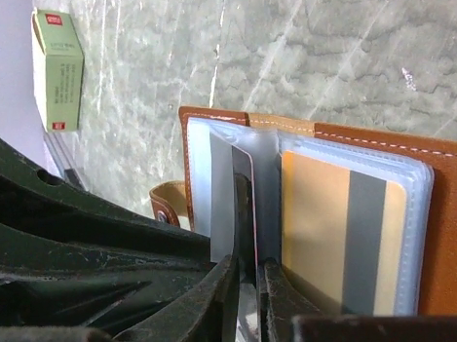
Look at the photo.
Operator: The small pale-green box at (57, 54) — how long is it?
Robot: 12.0cm
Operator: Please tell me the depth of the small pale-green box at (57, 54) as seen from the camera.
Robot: 33.6cm
